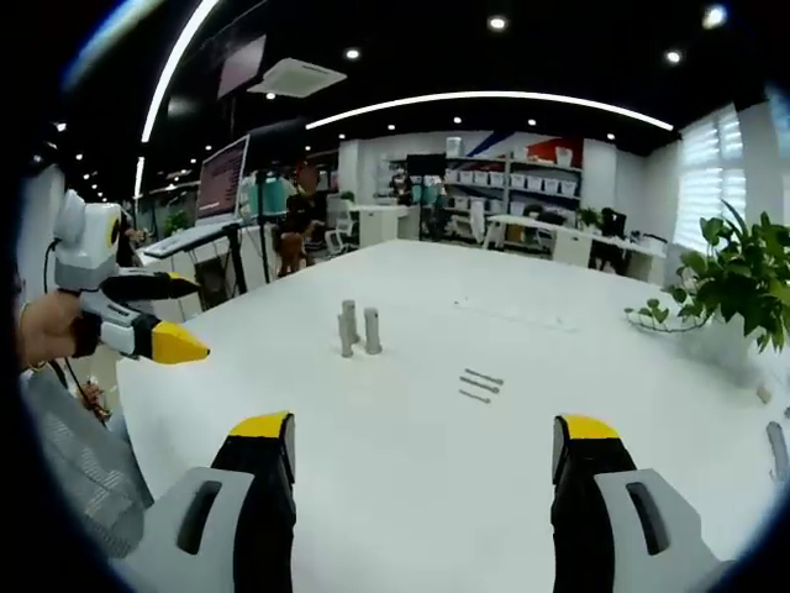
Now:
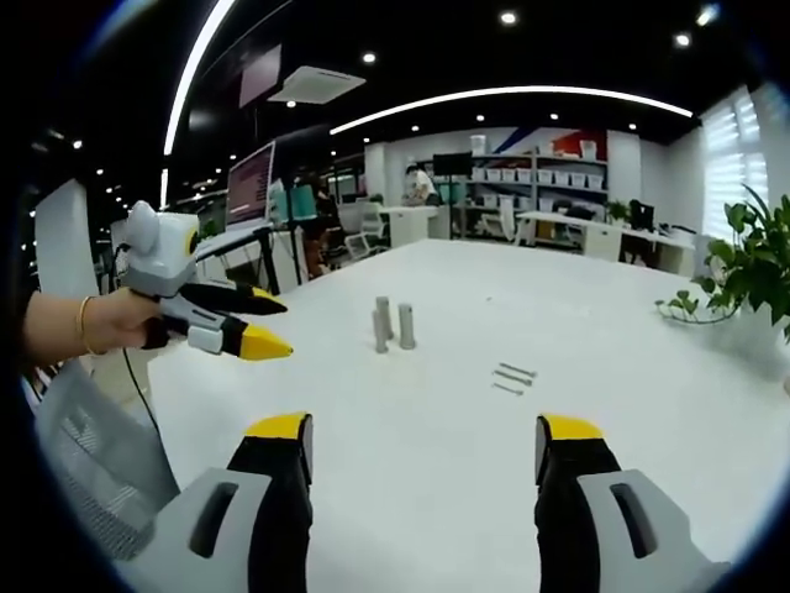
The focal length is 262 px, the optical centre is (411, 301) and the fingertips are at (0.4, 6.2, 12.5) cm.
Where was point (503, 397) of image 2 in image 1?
[470, 404]
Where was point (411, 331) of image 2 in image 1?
[377, 336]
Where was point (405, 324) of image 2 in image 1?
[371, 329]
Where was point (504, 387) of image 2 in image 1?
[470, 394]
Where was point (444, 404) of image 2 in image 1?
[411, 411]
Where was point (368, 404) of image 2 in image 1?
[334, 410]
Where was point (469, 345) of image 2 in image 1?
[436, 350]
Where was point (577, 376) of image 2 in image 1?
[545, 383]
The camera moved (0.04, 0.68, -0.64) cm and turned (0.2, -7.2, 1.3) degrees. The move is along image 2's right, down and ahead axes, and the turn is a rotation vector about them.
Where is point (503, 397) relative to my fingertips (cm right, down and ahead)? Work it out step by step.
Same point in image 1: (470, 404)
Lens distortion: too large to triangulate
Depth ≈ 26.9 cm
Right of the camera ≈ 10.3 cm
Down from the camera ≈ 10.9 cm
From the fingertips = (right, down, depth) − fingertips = (10.3, 10.9, 26.9) − (0.4, 6.2, 12.5) = (9.9, 4.7, 14.4) cm
Between the fingers? no
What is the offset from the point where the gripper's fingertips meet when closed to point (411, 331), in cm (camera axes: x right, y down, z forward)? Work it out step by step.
Same point in image 1: (377, 336)
Lens distortion: small
With the camera's turn undone = (377, 336) rotated by (-0.2, 7.2, -1.3) degrees = (411, 337)
Parallax in y = 337 − 331 = 6 px, too small to triangulate
Depth ≈ 37.1 cm
Right of the camera ≈ 0.0 cm
Down from the camera ≈ 4.4 cm
From the fingertips = (right, down, depth) − fingertips = (0.0, 4.4, 37.1) − (0.4, 6.2, 12.5) = (-0.4, -1.8, 24.6) cm
Between the fingers? no
